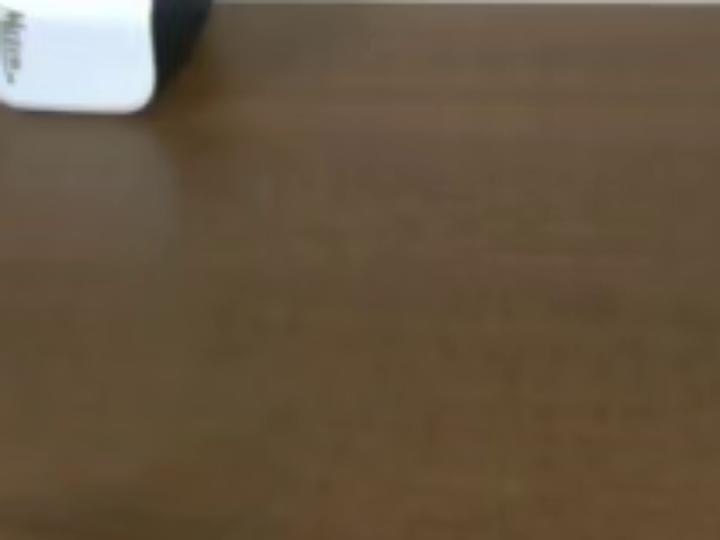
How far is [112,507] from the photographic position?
0.343m

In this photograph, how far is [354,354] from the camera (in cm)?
38.9

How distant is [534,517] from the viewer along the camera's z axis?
325 millimetres

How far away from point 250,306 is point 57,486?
9.7cm

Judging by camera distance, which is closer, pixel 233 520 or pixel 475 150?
pixel 233 520

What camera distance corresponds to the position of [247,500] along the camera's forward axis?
0.341m

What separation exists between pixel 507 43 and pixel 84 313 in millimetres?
274

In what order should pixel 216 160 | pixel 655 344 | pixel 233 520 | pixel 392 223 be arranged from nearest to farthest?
1. pixel 233 520
2. pixel 655 344
3. pixel 392 223
4. pixel 216 160

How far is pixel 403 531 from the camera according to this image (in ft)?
1.069

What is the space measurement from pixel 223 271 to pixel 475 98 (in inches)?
6.63

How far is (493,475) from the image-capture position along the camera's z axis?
0.339m

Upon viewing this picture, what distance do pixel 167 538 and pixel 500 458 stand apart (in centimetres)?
9.9

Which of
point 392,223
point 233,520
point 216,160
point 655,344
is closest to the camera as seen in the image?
point 233,520

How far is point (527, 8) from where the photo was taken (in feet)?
2.025

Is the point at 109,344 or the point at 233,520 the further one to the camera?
the point at 109,344

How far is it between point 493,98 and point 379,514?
259mm

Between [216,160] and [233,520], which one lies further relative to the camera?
[216,160]

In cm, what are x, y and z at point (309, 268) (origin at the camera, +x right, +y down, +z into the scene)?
(-1.8, -0.2, 43.1)

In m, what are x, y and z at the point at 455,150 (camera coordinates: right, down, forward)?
(0.043, -0.054, 0.496)

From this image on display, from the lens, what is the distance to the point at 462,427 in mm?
357

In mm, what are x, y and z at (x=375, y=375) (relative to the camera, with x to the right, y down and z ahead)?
(6, 34, 380)

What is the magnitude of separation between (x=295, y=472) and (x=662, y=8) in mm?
377

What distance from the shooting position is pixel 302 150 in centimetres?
50.7
